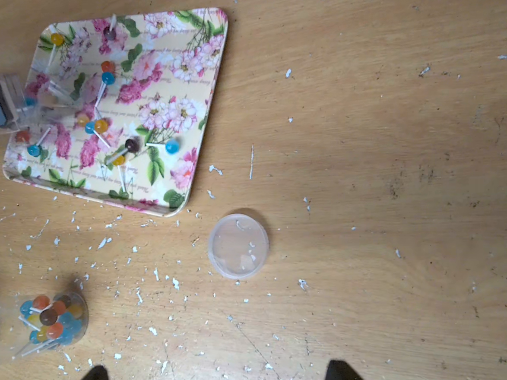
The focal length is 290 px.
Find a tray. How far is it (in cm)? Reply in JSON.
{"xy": [197, 92], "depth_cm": 31.1}
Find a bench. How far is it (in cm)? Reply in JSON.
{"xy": [420, 182], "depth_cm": 22.2}
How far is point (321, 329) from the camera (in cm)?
23.2
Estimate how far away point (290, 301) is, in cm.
24.4
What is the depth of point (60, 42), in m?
0.409
